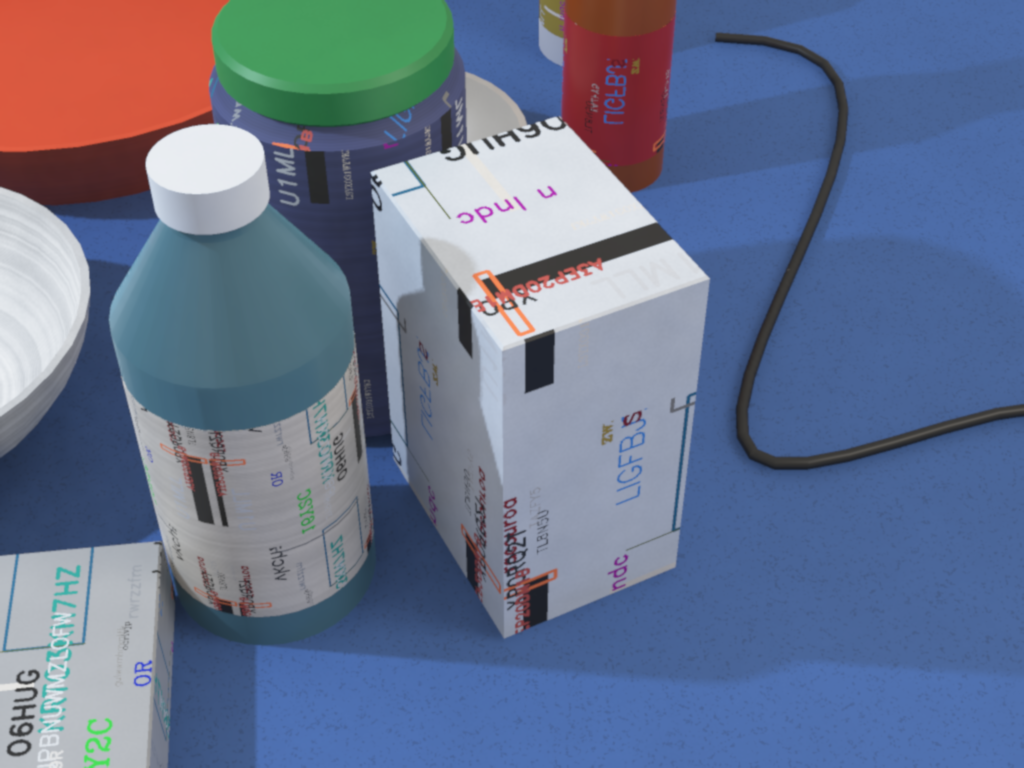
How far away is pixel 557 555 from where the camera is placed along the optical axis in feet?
1.528

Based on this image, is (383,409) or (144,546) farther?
(383,409)

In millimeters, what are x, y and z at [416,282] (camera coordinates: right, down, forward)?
(-28, -30, 443)

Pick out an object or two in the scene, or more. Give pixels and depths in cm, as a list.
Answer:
- box (538, 367): 40.5 cm

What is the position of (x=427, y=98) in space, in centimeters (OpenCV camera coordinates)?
(-2.6, -8.7, 46.2)

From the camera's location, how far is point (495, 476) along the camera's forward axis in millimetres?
434

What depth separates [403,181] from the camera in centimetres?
44.4

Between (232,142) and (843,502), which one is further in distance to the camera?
(843,502)

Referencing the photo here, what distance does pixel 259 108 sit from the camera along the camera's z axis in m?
0.451

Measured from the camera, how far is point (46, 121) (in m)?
0.679

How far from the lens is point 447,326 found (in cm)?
42.9

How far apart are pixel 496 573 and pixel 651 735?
0.067 meters

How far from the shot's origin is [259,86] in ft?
1.460

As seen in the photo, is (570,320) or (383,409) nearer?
(570,320)

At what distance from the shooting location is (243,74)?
447 mm

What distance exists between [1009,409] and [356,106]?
0.265m

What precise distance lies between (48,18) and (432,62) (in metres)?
0.362

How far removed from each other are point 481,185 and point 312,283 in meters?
0.063
